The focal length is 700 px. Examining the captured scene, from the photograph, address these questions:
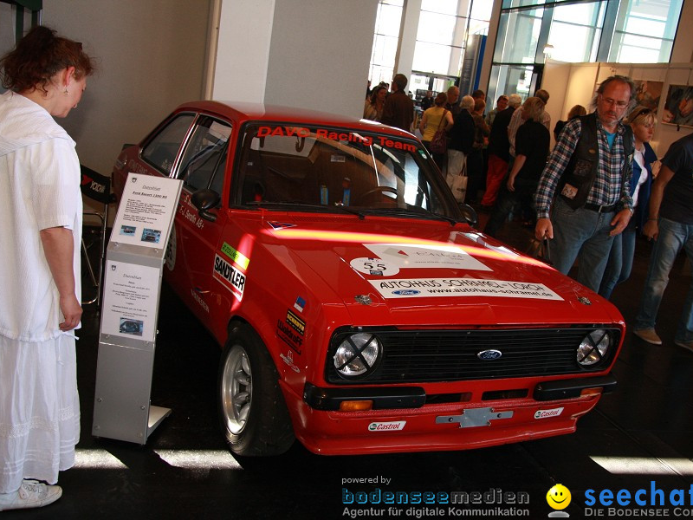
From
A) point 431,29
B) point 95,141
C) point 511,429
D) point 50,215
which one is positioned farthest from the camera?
point 431,29

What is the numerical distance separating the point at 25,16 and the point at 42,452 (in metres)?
5.42

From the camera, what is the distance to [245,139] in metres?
3.88

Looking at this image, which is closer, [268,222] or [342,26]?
[268,222]

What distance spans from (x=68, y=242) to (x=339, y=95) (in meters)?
6.02

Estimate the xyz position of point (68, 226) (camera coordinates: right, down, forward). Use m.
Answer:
(-0.94, -0.11, 2.37)

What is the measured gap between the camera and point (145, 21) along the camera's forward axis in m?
7.25

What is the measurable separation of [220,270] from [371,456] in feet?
3.90

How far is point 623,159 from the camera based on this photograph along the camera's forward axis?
4767 mm

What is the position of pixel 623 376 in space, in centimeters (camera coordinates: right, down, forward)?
(202, 85, 507)

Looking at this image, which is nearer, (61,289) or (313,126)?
(61,289)

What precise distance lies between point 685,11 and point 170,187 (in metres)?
11.3

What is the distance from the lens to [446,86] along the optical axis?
26.8 meters

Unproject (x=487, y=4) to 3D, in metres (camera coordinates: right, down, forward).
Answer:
(5.68, -10.29, 28.08)

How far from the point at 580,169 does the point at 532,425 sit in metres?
2.17

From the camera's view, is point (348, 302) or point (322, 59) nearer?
point (348, 302)

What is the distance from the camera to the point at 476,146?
11.9 meters

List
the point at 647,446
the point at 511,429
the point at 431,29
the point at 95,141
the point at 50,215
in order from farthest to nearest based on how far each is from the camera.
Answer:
the point at 431,29 → the point at 95,141 → the point at 647,446 → the point at 511,429 → the point at 50,215

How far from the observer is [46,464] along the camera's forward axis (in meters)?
2.58

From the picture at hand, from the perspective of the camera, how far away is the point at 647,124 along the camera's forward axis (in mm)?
5718

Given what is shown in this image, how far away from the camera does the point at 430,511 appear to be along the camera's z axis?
3059 mm

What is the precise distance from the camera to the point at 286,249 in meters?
3.18

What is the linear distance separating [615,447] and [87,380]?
297 centimetres
